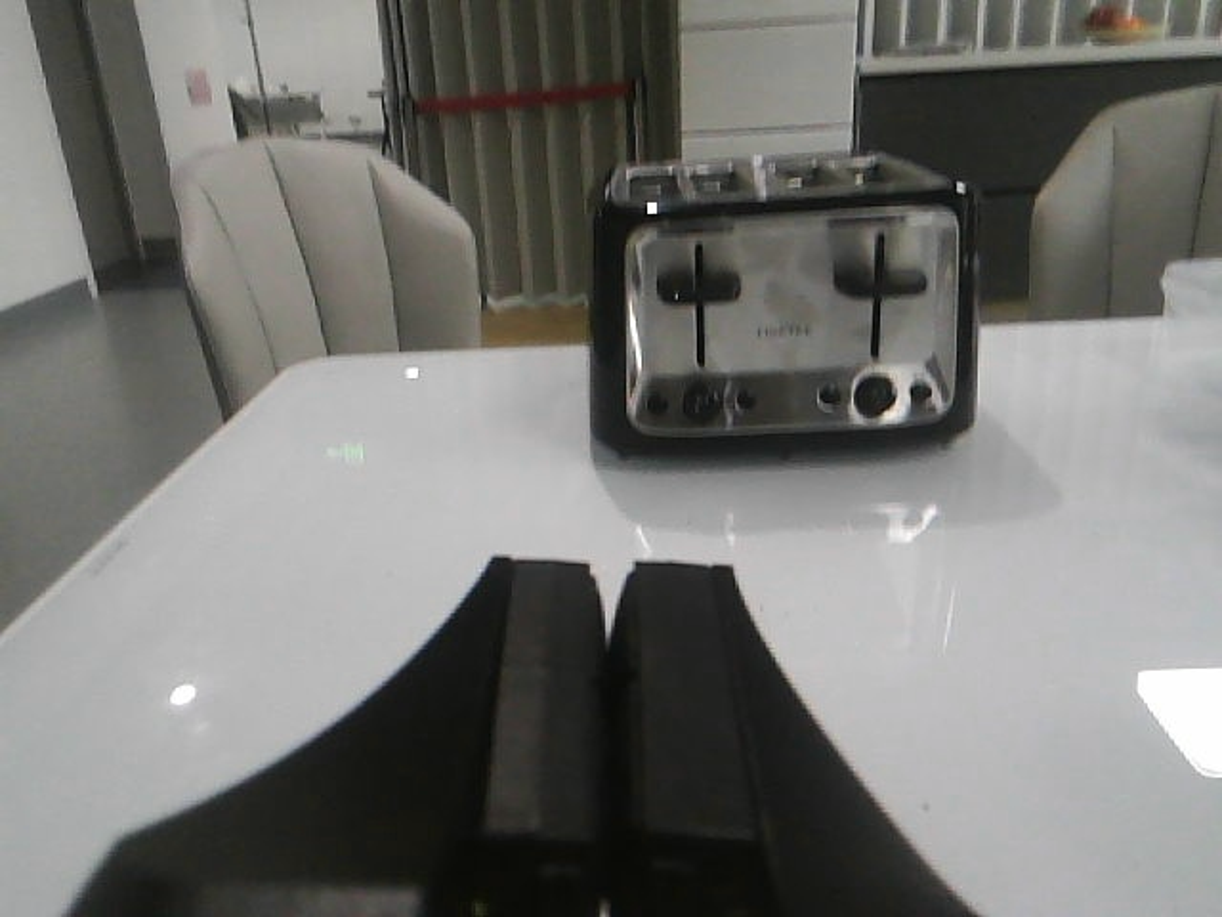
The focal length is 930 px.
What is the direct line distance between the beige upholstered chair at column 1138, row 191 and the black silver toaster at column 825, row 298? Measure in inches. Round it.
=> 51
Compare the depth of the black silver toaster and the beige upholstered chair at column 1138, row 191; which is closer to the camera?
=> black silver toaster
